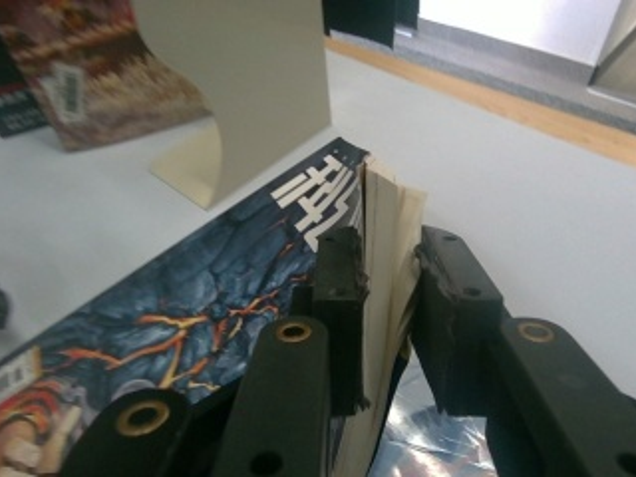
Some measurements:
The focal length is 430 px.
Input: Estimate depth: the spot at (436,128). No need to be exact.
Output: around 36 cm
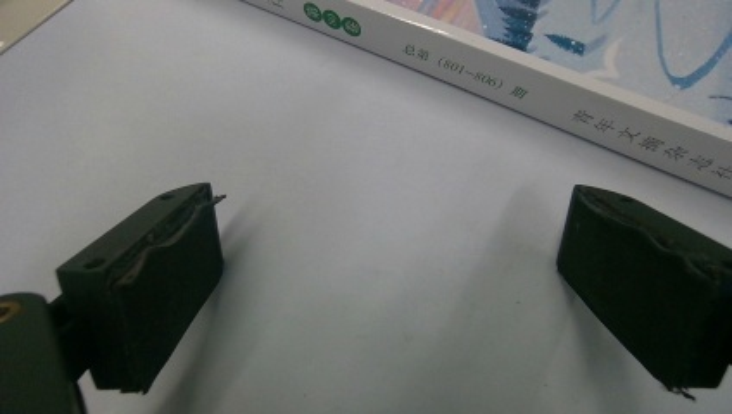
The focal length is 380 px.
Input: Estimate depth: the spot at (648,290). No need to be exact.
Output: around 7 cm
